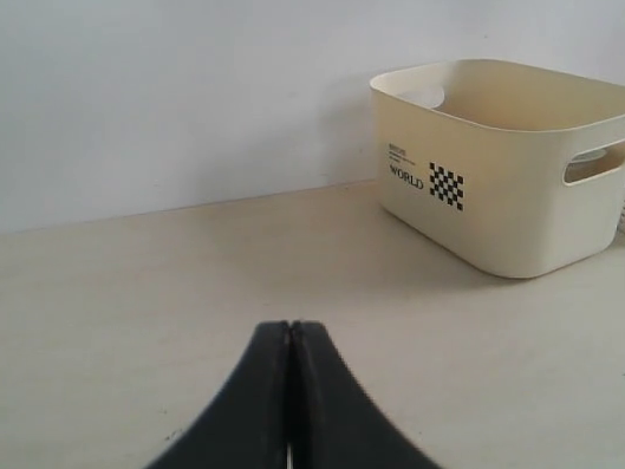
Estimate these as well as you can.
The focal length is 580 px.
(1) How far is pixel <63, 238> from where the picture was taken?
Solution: 640 millimetres.
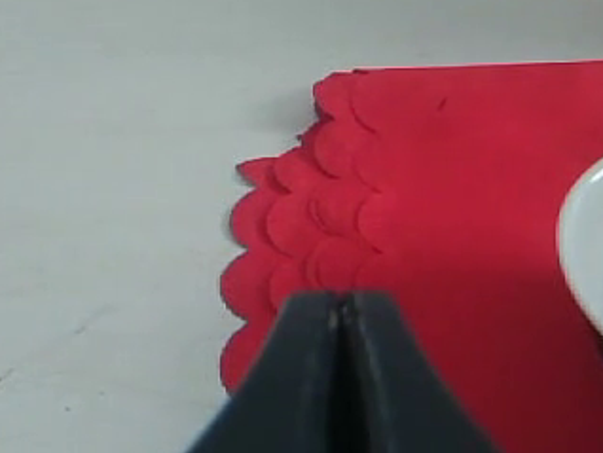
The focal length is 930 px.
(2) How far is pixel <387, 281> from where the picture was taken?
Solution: 358 millimetres.
